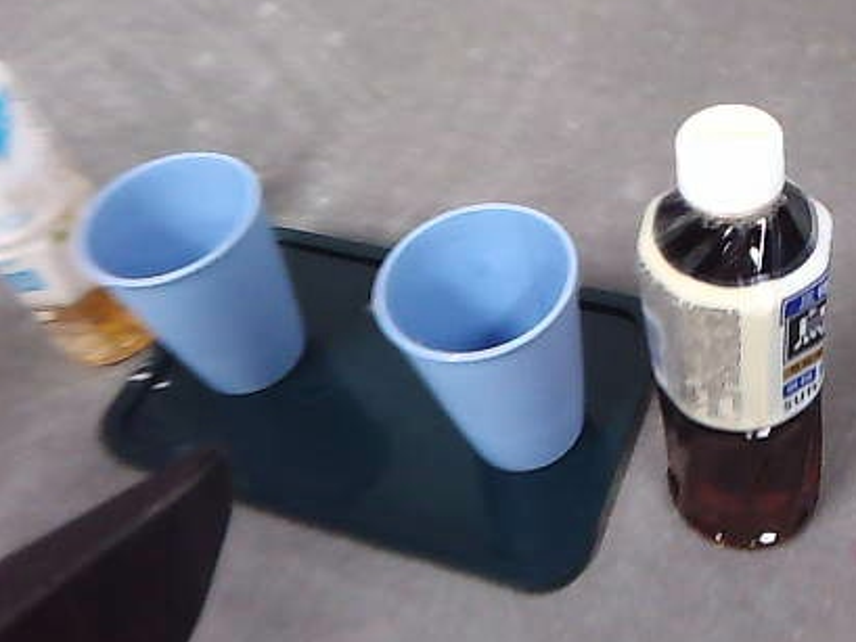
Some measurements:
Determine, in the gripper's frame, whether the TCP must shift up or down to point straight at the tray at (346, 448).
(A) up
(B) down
(B) down
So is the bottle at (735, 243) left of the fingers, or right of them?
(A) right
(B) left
(A) right
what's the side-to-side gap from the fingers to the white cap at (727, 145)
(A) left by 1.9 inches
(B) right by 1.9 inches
(B) right by 1.9 inches
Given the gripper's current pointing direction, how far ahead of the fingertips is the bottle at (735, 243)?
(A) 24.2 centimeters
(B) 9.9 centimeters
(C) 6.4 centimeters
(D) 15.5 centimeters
(D) 15.5 centimeters
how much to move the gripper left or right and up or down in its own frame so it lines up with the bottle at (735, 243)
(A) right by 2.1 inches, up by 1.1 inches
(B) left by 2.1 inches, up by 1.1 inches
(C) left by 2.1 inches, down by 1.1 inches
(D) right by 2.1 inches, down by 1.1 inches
(D) right by 2.1 inches, down by 1.1 inches
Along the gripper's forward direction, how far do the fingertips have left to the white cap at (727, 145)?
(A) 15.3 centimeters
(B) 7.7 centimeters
(A) 15.3 centimeters
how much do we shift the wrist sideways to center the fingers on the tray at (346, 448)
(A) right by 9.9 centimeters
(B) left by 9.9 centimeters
(B) left by 9.9 centimeters
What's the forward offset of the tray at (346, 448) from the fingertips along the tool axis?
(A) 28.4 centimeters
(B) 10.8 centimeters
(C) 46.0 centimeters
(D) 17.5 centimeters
(A) 28.4 centimeters
